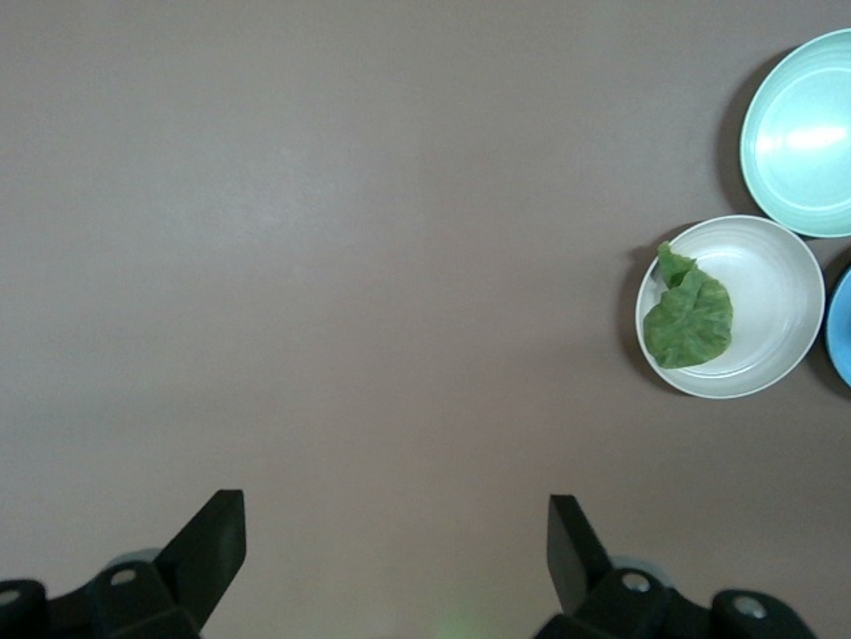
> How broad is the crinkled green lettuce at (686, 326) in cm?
8.3
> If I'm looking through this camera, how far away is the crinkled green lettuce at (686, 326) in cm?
56.1
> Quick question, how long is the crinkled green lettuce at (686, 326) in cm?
11.8
